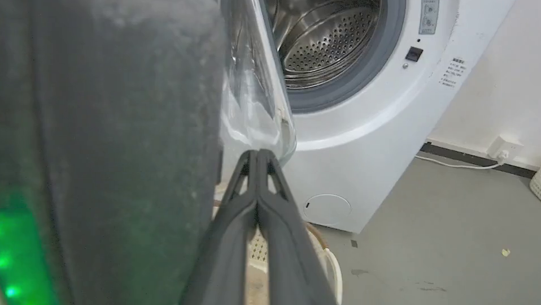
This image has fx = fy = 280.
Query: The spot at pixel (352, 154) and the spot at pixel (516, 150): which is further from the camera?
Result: the spot at pixel (516, 150)
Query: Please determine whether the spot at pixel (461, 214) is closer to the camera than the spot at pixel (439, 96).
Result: no
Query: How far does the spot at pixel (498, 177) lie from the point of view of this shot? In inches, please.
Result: 46 inches
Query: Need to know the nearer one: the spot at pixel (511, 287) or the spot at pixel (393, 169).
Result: the spot at pixel (393, 169)
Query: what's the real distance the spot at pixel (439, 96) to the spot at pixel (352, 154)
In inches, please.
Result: 7 inches
